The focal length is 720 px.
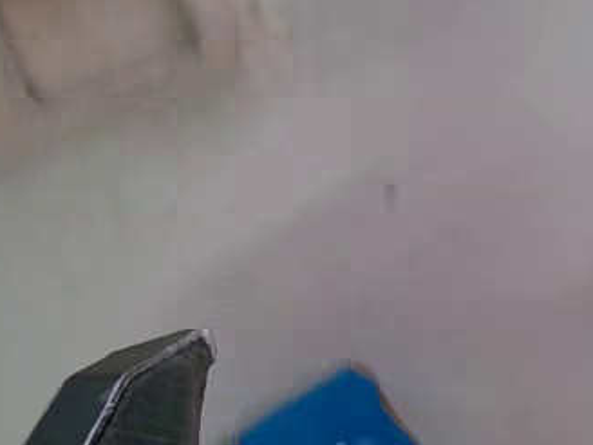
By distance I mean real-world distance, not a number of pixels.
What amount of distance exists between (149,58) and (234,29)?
18 mm

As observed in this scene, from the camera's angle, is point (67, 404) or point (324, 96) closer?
point (67, 404)

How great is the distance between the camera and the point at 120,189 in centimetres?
14.5

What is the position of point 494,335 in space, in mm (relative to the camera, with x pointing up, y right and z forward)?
(-22, 39, 134)

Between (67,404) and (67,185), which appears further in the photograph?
(67,185)

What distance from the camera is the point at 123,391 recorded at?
0.07 meters

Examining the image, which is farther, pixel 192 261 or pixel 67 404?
pixel 192 261

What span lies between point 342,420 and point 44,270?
63 millimetres

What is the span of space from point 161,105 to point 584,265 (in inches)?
3.53

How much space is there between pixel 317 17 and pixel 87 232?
0.208 feet

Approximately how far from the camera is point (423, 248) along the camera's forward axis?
141 mm

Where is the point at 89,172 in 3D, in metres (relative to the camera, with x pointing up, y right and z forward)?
(0.009, -0.039, 0.145)

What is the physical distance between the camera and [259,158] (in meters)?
0.15

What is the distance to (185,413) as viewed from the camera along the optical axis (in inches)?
3.54

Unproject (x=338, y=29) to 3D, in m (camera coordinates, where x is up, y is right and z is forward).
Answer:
(0.040, 0.009, 0.153)

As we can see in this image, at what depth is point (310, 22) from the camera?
0.15 meters

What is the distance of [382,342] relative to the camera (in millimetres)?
136

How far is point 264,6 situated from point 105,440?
0.11 meters

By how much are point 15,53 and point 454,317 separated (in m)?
0.10

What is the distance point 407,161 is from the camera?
0.15 metres

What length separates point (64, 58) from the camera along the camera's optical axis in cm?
14.9
